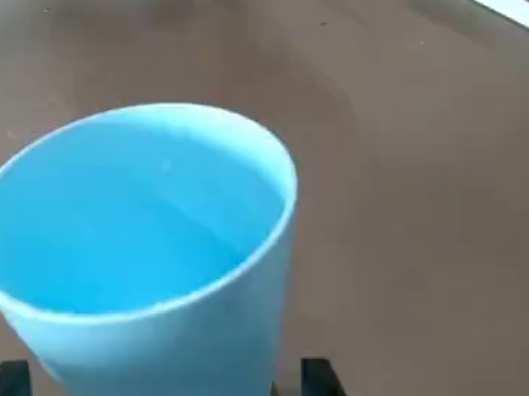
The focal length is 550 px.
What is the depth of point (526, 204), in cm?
22.2
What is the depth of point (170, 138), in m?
0.159
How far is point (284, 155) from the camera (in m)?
0.135
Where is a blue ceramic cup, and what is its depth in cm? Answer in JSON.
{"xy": [127, 241], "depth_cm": 17.3}
